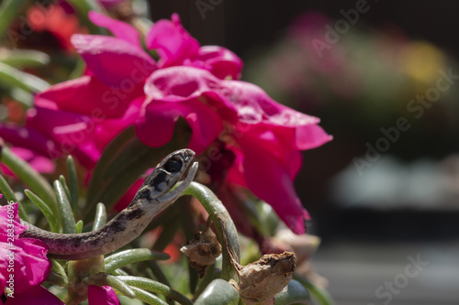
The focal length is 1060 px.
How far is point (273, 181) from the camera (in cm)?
19.0
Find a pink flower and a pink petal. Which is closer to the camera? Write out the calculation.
Pink flower: pixel (173, 98), depth: about 18.5 cm
Pink petal: pixel (87, 98), depth: about 20.6 cm
Comparison: 18.5 < 20.6
Answer: pink flower
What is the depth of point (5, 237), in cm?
14.3
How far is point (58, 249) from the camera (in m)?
0.148
